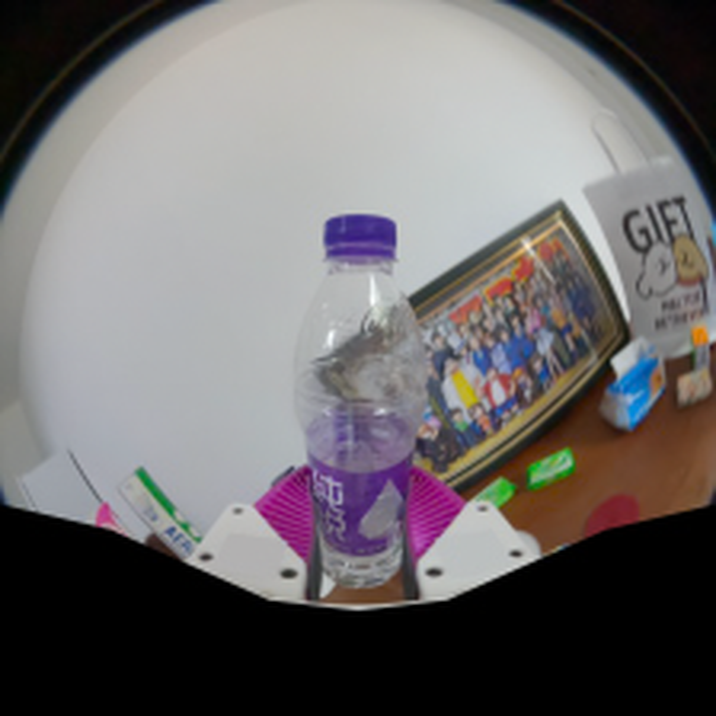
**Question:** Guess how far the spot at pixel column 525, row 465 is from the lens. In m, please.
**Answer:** The depth is 0.398 m.

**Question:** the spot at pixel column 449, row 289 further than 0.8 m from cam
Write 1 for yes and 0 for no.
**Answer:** 0

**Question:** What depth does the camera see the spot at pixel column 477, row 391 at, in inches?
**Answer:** 17.3 in.

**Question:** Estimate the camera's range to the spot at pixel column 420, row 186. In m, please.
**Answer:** About 0.452 m from the camera.

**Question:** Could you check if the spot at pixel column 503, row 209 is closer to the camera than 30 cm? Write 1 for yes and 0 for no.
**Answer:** 0

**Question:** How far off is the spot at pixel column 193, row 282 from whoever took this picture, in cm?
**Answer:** It's roughly 48.4 cm from the lens.

